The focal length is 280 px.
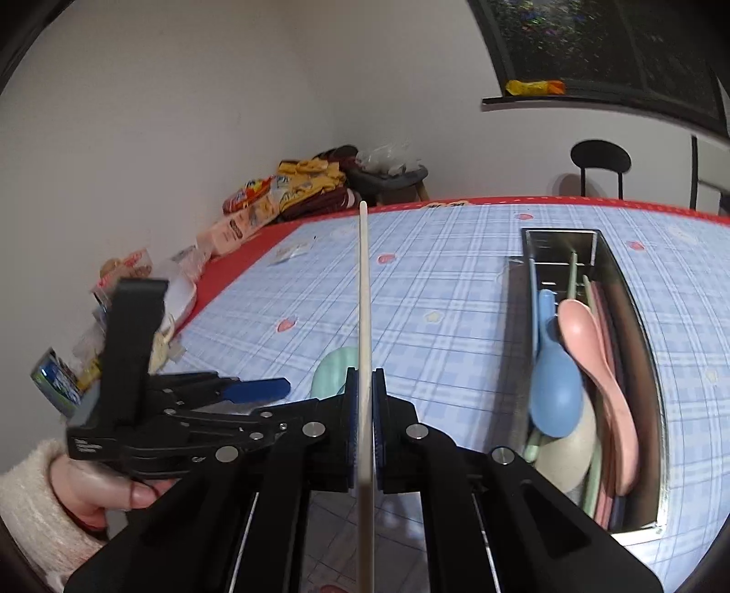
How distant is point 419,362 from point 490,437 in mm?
87

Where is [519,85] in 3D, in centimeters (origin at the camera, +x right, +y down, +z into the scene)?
(60.5, -84.2, 70.7)

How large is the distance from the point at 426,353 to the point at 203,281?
1.946 feet

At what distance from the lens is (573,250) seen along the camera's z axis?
23.7 cm

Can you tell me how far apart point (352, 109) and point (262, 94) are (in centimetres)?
43.3

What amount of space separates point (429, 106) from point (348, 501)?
1.281 metres

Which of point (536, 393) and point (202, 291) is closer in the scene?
point (536, 393)

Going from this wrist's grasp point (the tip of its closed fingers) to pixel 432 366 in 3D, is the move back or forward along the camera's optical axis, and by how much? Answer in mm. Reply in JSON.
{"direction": "forward", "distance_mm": 86}

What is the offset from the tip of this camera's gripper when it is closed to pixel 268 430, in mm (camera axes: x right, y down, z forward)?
(-53, 33, 7)

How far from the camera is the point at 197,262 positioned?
1.990 feet

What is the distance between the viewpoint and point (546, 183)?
92.2cm

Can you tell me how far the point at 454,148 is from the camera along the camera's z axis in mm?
1027

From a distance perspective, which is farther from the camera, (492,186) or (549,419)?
(492,186)

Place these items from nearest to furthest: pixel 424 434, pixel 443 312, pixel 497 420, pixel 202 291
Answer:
pixel 424 434
pixel 497 420
pixel 443 312
pixel 202 291

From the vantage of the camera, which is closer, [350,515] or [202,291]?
[350,515]

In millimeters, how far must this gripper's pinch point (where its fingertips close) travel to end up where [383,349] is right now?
120

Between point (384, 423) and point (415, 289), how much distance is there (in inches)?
9.10

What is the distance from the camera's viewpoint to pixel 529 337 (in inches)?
6.07

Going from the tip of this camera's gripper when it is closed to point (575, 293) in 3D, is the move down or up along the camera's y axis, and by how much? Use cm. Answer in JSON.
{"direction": "up", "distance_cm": 4.6}

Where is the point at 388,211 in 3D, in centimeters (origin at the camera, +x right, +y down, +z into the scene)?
(5.0, -18.7, 55.0)

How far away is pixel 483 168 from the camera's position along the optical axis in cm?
102.3

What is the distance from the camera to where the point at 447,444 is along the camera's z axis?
0.237 feet

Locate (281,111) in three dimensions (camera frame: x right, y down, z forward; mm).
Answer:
(-347, -810, 950)

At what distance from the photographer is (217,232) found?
0.695m

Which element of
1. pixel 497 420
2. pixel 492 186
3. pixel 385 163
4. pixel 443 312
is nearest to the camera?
pixel 497 420

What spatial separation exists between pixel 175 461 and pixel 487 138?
1.276 m

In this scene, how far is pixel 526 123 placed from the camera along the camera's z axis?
80.3cm
